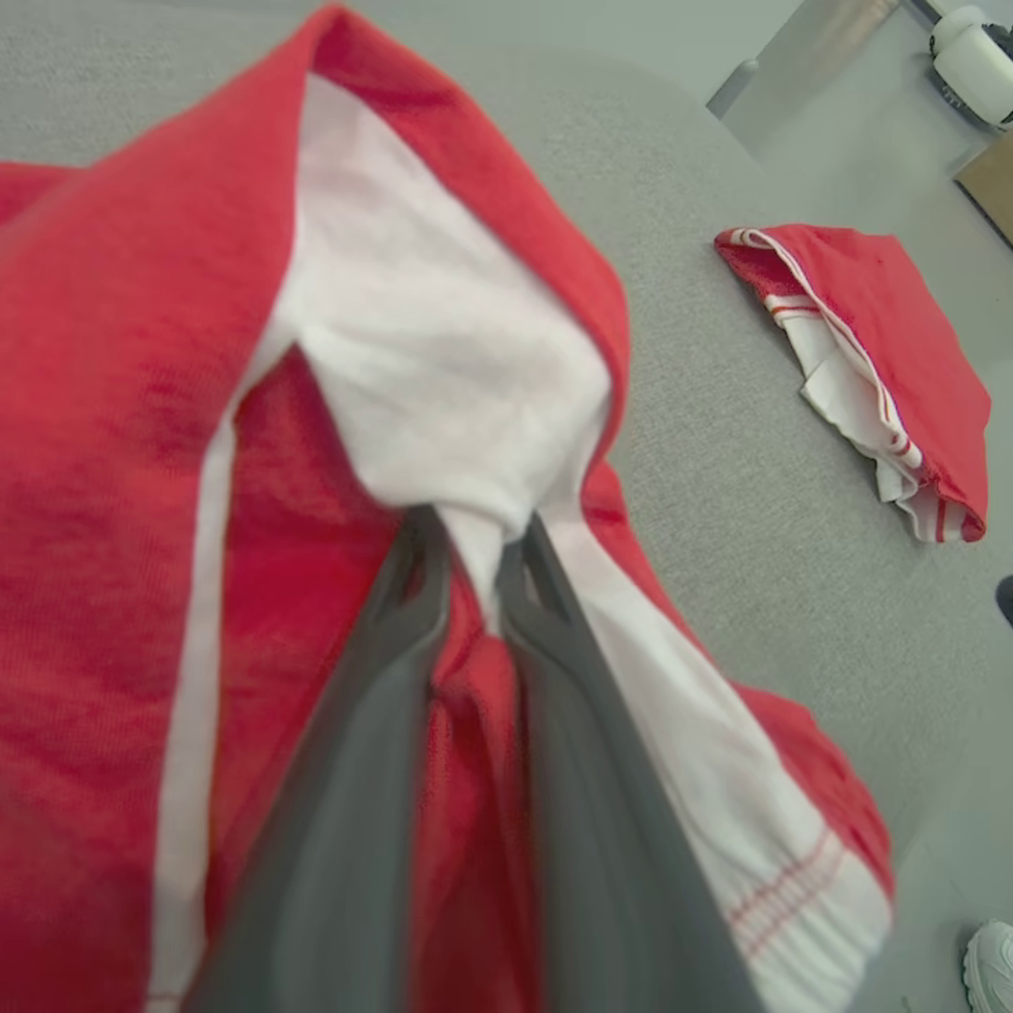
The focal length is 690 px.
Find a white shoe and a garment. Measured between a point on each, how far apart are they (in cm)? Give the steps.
White shoe: pixel (1009, 982), depth ≈ 67.2 cm
Garment: pixel (891, 384), depth ≈ 36.5 cm
Offset across the image ≈ 67.0 cm
Depth offset = 67.2 − 36.5 = 30.7 cm
Straight-line distance = √(offset across the image² + depth offset²) = √(67.0² + 30.7²) = 73.7 cm
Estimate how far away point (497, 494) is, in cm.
8.8
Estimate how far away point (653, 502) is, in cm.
27.1
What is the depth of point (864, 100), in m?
1.96
